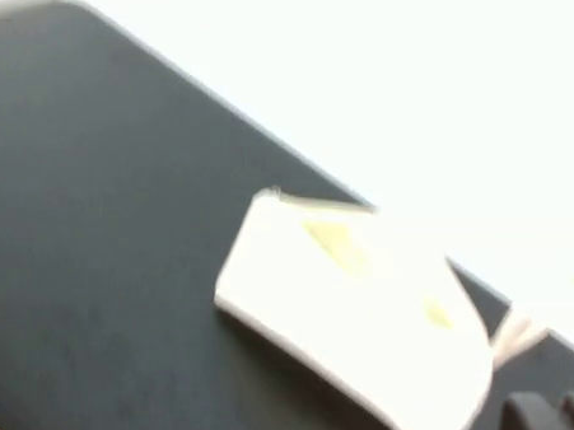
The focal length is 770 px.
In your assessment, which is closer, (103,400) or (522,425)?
(522,425)

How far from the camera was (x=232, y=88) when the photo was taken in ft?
2.590

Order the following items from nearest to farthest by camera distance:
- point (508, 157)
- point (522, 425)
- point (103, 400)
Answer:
point (522, 425)
point (103, 400)
point (508, 157)

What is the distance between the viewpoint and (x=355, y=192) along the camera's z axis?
702 mm

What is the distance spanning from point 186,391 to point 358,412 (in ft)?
0.386

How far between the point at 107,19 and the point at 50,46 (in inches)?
3.30

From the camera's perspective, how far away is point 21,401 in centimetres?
46.2

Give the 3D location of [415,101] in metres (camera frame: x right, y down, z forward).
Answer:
(0.115, -0.102, 0.704)

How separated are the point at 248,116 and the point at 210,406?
345mm

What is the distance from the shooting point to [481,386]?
0.544m

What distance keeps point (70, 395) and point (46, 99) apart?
290 mm

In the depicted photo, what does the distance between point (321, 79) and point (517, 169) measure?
19.8 cm

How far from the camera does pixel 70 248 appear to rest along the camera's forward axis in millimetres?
554

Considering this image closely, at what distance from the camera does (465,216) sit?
0.726 m

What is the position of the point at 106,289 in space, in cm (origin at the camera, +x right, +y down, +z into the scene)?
(-12.7, 5.2, 53.7)

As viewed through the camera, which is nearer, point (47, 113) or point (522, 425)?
point (522, 425)

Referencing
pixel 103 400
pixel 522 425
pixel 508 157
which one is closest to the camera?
pixel 522 425

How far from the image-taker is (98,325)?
0.515 metres

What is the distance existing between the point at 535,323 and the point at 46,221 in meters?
0.390

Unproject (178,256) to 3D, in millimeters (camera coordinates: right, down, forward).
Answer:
(-81, 31, 576)

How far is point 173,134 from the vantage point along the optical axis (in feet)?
2.203

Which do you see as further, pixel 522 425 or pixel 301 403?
pixel 301 403

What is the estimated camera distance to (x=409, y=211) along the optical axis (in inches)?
27.87
